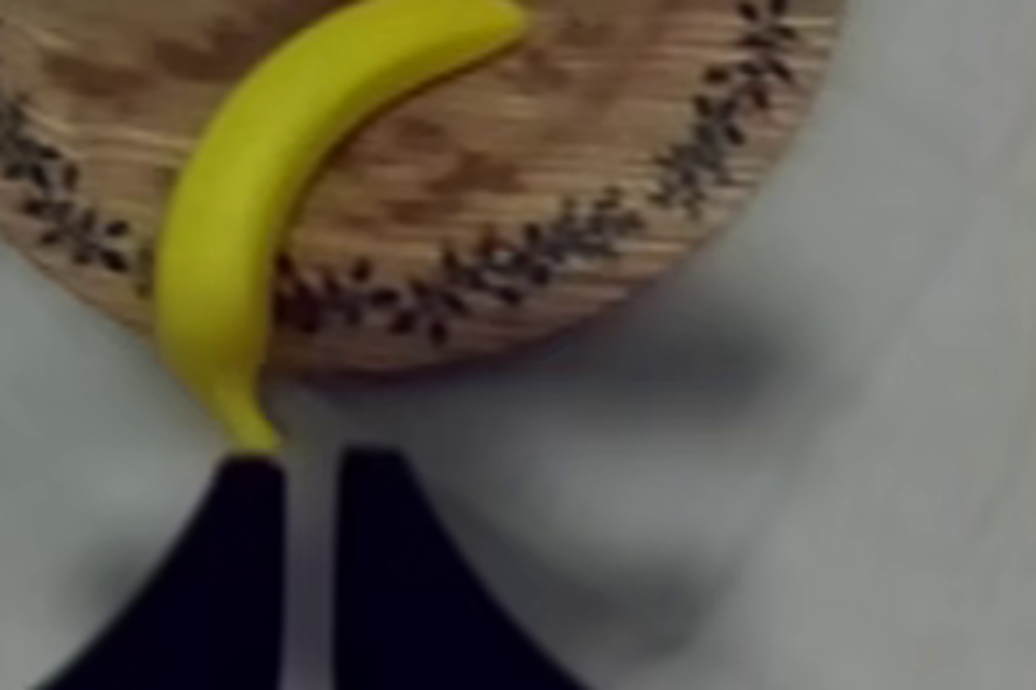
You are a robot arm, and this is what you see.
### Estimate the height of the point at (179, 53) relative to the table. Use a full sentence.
The point at (179, 53) is 0.000 metres above the table.

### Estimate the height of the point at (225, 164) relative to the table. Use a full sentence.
Relative to the table, the height of the point at (225, 164) is 0.043 metres.

